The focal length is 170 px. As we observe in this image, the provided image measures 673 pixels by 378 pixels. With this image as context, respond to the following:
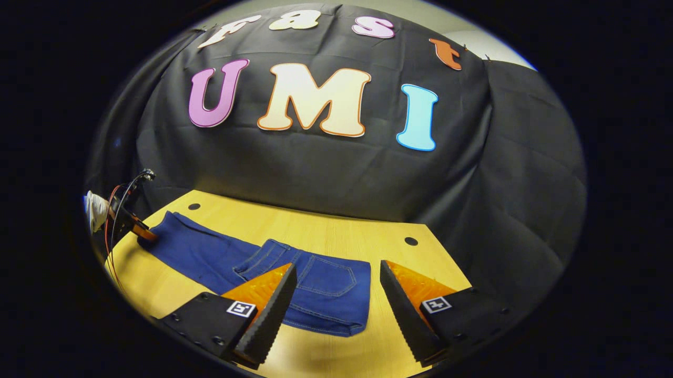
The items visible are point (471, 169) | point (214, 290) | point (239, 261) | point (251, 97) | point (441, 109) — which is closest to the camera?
point (214, 290)

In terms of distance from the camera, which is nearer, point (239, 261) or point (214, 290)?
point (214, 290)

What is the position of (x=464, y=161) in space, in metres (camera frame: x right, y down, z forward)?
(0.573, -0.164, 0.586)

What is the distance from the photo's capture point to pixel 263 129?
0.465 metres

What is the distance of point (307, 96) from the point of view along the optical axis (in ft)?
1.433

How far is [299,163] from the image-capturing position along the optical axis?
52.5 centimetres

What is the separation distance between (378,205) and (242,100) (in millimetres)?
650

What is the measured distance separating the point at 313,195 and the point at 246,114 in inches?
15.68

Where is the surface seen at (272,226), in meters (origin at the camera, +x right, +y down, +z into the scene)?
(-0.208, 0.120, 0.501)

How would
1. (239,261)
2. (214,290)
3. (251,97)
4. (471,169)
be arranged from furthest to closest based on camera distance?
(471,169)
(251,97)
(239,261)
(214,290)

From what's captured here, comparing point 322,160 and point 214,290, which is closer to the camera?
point 214,290

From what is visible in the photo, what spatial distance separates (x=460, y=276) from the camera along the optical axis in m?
0.345

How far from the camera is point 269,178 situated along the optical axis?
0.549m

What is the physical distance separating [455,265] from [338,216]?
1.567 ft

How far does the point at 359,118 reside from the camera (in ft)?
1.576

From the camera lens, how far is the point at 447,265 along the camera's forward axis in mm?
405

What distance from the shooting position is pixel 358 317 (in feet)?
0.762

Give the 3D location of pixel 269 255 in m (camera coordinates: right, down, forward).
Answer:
(-0.159, 0.168, 0.351)

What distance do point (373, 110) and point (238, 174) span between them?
20.91 inches

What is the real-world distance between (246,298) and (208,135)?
63.7cm

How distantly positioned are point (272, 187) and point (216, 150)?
0.274 meters

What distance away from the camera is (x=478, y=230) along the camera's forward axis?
1.951ft

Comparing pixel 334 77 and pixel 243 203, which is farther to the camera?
pixel 243 203
